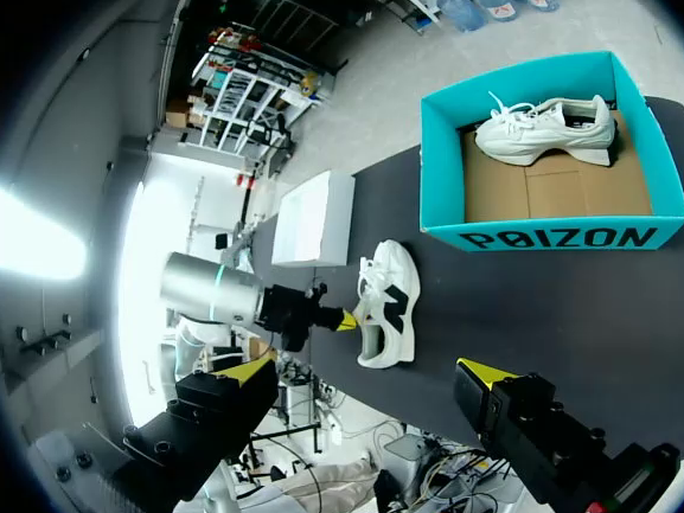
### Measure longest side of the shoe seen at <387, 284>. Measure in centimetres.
Maybe 28.2 cm.

